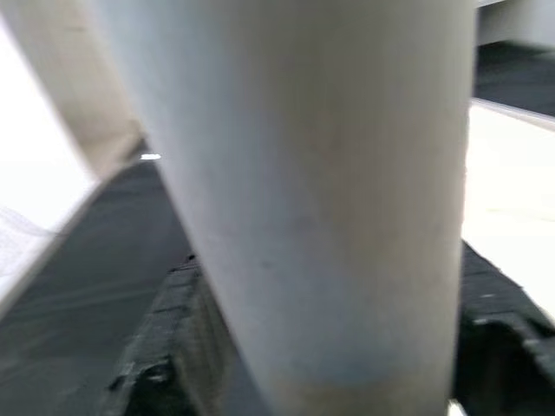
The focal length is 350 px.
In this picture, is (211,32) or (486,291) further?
(486,291)

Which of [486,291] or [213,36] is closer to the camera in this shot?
[213,36]

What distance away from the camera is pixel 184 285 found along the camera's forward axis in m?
0.071

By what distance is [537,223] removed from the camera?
23.3cm

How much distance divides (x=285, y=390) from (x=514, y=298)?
0.139 feet

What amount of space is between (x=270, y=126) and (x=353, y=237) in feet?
0.064

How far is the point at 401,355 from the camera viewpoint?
5.5 cm

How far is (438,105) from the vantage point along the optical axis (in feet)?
0.150

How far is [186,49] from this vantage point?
0.042 metres

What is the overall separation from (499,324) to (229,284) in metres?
0.043

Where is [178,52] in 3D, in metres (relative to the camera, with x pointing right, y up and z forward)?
(-0.012, 0.018, 0.042)

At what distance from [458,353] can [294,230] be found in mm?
37

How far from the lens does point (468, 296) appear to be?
6.1cm

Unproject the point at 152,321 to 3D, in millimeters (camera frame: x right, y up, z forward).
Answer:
(-23, -21, 65)

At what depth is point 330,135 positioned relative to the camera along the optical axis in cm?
4.4

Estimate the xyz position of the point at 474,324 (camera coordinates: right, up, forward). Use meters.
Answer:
(0.032, -0.019, 0.057)

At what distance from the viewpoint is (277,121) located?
0.044m

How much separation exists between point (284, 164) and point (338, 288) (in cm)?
2.0

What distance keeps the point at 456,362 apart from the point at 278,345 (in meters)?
0.032

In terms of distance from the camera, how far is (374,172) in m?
0.047
